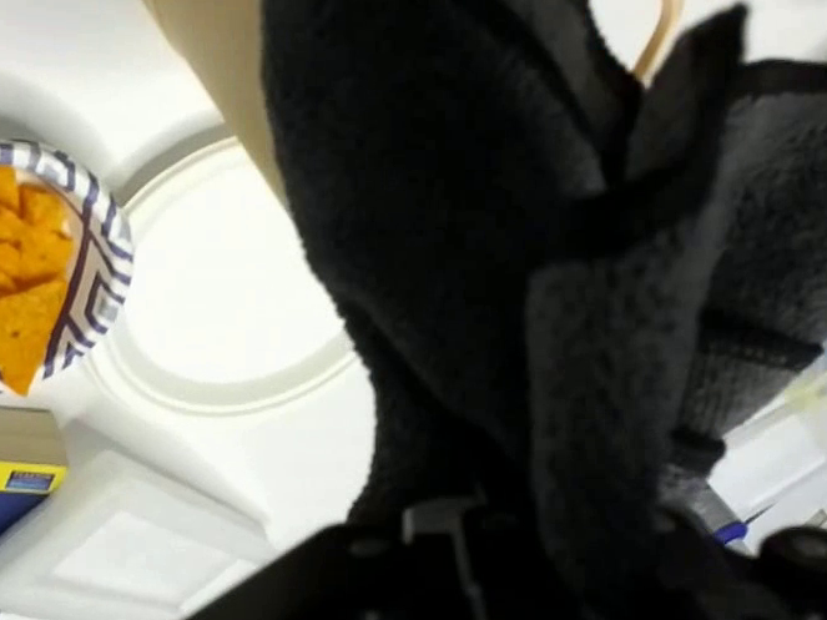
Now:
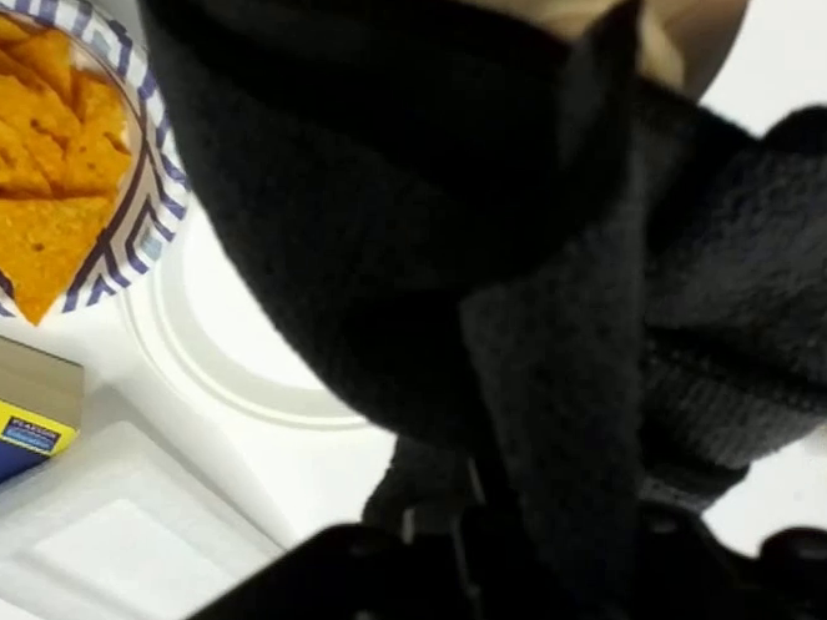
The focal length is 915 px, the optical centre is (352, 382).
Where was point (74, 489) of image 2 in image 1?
[79, 515]
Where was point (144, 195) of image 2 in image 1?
[92, 272]
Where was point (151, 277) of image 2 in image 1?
[108, 332]
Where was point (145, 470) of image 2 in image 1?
[132, 485]
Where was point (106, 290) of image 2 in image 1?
[76, 353]
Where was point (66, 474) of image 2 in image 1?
[68, 505]
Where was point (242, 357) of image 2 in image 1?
[185, 372]
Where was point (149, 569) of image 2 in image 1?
[143, 560]
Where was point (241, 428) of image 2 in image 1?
[192, 427]
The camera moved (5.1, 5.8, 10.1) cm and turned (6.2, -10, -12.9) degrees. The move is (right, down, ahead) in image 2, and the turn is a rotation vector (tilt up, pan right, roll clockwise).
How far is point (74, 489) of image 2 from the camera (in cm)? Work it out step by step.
Same point in image 1: (79, 515)
Lens distortion: small
Corrected for the turn = (79, 515) rotated by (-6.2, 10, 12.9) degrees = (208, 564)
Disparity in x = 208 - 74 = 134 px
Pixels from centre = 208 - 352 = -144 px
Depth = (focal length * move right - pixels from centre * move ahead) / disparity = (915 * 5.1 - (-144) * 10.1) / 134 = (4666.5 - (-1454.4)) / 134 = 6120.9 / 134 = 45.7 cm
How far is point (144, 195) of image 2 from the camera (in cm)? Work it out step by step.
Same point in image 1: (92, 272)
Lens distortion: small
Corrected for the turn = (92, 272) rotated by (-6.2, 10, 12.9) degrees = (277, 337)
Disparity in y = 337 - 195 = 142 px
Pixels from centre = 337 - 382 = -45 px
Depth = (focal length * move down - pixels from centre * move ahead) / disparity = (915 * 5.8 - (-45) * 10.1) / 142 = (5307 - (-454.5)) / 142 = 5761.5 / 142 = 40.6 cm
